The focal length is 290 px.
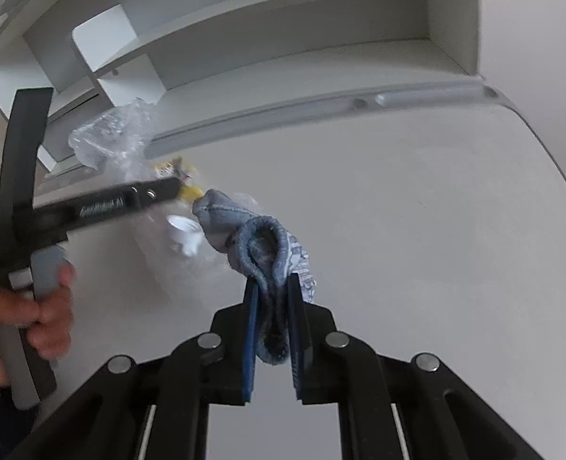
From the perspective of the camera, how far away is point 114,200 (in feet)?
0.51

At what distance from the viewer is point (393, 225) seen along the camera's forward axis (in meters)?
0.19

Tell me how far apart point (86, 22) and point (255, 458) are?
1.639 feet

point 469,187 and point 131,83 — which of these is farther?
point 131,83

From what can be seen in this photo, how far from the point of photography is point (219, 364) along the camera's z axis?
0.244 ft

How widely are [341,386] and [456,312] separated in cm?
11.6

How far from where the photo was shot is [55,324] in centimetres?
14.8

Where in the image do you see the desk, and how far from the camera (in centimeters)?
(413, 212), 19.2 centimeters

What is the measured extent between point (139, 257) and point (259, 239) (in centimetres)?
16.7

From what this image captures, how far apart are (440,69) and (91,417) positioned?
431mm

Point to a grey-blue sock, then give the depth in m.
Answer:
[266, 246], 0.120 m

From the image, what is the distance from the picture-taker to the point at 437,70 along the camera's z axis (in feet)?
0.96

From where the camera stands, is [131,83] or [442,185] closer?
[442,185]

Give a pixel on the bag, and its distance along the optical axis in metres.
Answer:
(110, 137), 0.191 metres

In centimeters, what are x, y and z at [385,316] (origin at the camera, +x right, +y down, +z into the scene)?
(6.0, 5.1, 15.8)

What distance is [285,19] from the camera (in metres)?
0.36

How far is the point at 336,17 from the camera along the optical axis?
351 millimetres

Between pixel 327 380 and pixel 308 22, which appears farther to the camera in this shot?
pixel 308 22

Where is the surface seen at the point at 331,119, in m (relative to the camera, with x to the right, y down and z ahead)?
(0.050, -0.111, 0.278)

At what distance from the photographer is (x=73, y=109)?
1.124ft
